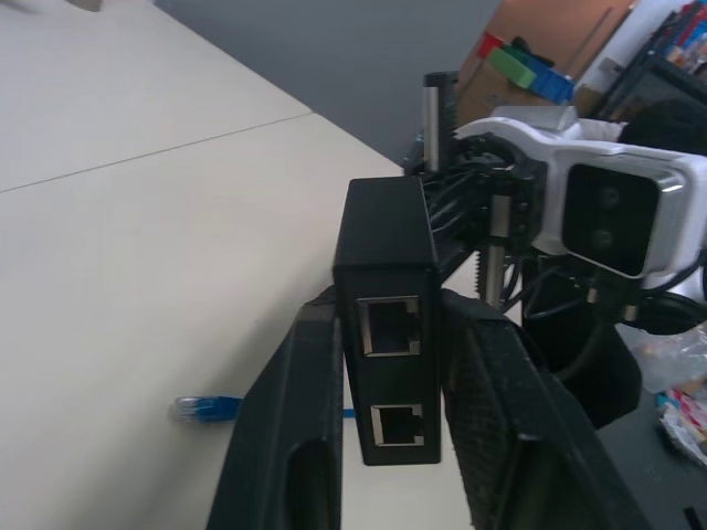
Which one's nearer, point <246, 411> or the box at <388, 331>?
point <246, 411>

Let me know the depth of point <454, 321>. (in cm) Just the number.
8.1

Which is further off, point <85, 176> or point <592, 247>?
point <85, 176>

